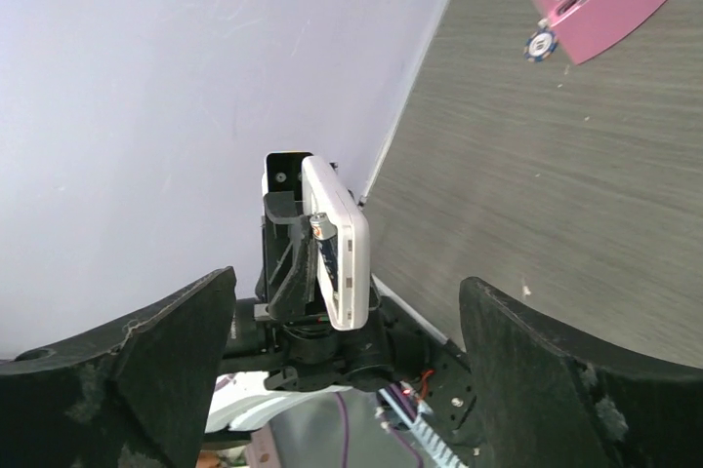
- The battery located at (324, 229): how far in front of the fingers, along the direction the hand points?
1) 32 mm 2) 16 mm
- 1
